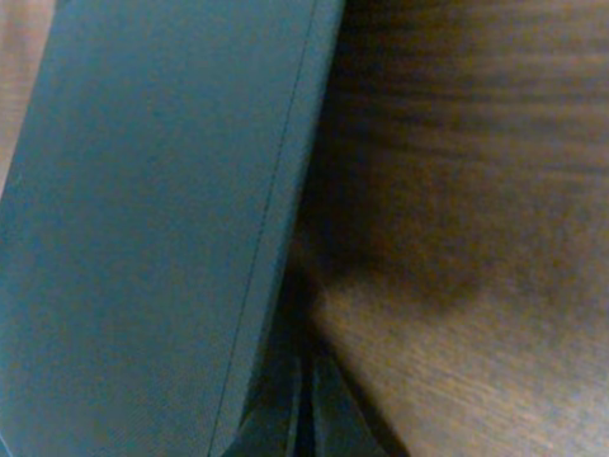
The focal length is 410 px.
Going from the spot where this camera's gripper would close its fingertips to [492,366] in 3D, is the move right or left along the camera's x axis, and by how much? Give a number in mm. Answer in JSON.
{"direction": "right", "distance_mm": 49}

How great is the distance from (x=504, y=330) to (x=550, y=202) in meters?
0.034

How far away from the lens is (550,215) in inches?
3.66

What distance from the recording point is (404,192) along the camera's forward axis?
0.382 feet

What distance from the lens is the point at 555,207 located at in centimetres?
9.2

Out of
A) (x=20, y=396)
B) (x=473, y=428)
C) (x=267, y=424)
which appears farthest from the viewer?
(x=20, y=396)

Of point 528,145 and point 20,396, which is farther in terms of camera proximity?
point 20,396

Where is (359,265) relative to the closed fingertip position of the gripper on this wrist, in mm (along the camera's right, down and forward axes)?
(17, -23, 35)

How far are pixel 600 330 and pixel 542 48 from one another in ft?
0.207

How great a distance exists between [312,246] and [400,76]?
0.061m

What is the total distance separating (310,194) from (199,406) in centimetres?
7.7

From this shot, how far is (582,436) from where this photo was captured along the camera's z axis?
0.095 metres

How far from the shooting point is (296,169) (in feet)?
0.260

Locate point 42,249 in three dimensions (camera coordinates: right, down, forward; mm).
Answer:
(-96, 8, 151)

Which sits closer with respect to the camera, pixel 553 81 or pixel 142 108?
pixel 553 81

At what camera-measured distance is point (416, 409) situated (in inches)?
4.90

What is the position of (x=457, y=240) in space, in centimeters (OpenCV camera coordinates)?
(4.0, 0.3, 10.8)

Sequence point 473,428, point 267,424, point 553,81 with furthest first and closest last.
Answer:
point 473,428 > point 553,81 > point 267,424

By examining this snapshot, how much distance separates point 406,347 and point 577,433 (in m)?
0.045

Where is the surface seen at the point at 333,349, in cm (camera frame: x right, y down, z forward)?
(1.0, 4.2, 14.3)

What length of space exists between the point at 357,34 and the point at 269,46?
0.041m

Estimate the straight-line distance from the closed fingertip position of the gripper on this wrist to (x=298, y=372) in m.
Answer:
0.013

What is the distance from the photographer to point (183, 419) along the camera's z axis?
8.7 cm

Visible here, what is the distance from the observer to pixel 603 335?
8.9cm

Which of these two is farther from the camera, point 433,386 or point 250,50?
point 433,386

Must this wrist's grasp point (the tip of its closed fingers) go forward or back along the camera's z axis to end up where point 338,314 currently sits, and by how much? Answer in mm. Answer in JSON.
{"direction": "forward", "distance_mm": 44}

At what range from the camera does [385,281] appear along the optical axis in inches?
4.92
